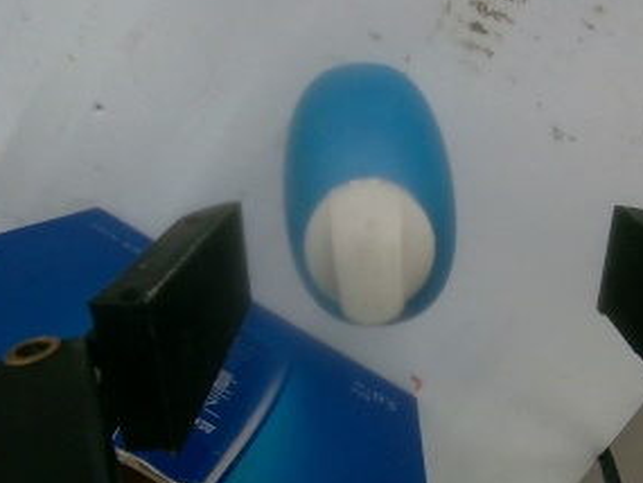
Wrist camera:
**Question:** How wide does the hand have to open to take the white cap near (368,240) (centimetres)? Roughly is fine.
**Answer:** Just about 3 centimetres.

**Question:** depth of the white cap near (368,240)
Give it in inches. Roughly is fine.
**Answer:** Estimated at 4 inches.

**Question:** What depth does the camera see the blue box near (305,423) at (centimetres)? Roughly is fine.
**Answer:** About 24 centimetres from the camera.

